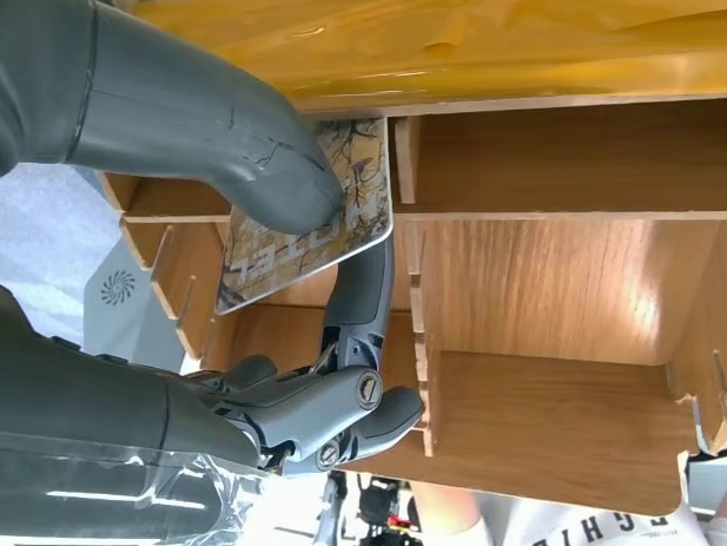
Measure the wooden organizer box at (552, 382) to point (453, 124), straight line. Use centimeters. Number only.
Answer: 13.6
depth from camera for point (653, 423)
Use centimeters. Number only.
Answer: 22.2
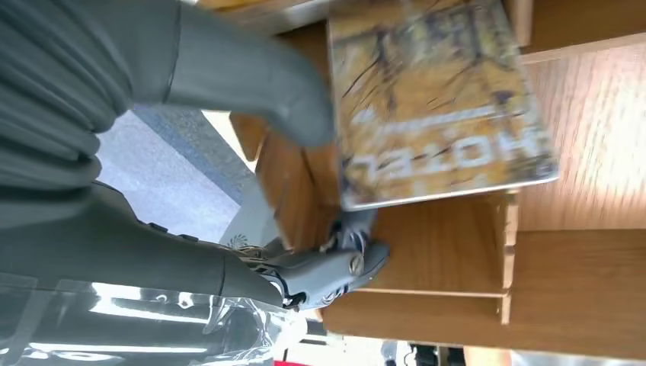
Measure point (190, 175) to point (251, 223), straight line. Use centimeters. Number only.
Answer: 81.2
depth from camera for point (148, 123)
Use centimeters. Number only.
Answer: 148.9
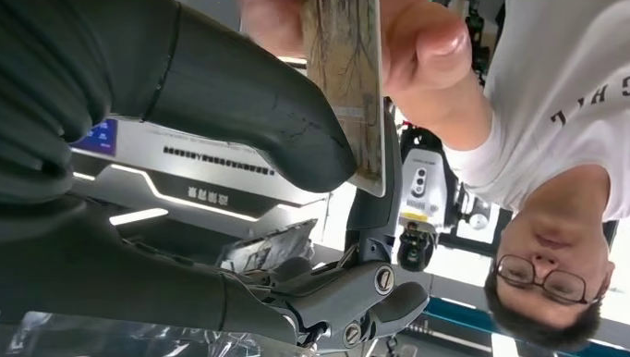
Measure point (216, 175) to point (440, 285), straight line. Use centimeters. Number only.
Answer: 324.6
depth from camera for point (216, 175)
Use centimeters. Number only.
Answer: 547.8
